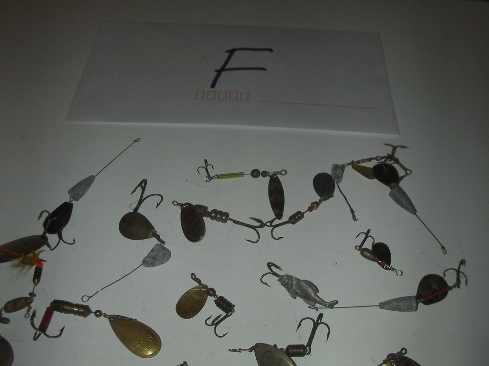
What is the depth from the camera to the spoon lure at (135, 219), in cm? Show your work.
Edge pixels: (142, 179), (142, 240)
Physical size across the line of sight ≈ 3.5 cm
Size in the image = 240 - 179 = 61 px
Focal length ≈ 540 px
Distance = focal length × physical size / size in the image = 540 × 3.5 / 61 = 31.0 cm
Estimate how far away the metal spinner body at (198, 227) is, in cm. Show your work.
Edge pixels: (173, 205), (262, 221)
Physical size across the line of sight ≈ 5.0 cm
Size in the image = √((262 - 173)² + (221 - 205)²) = 90 px
Distance = focal length × physical size / size in the image = 540 × 5.0 / 90 = 30.0 cm
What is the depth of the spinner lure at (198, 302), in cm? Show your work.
Edge pixels: (175, 305), (228, 332)
Physical size across the line of sight ≈ 3.0 cm
Size in the image = √((228 - 175)² + (332 - 305)²) = 59 px
Distance = focal length × physical size / size in the image = 540 × 3.0 / 59 = 27.5 cm
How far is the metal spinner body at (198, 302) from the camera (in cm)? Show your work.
Edge pixels: (176, 305), (228, 332)
Physical size across the line of sight ≈ 3.0 cm
Size in the image = √((228 - 176)² + (332 - 305)²) = 59 px
Distance = focal length × physical size / size in the image = 540 × 3.0 / 59 = 27.5 cm
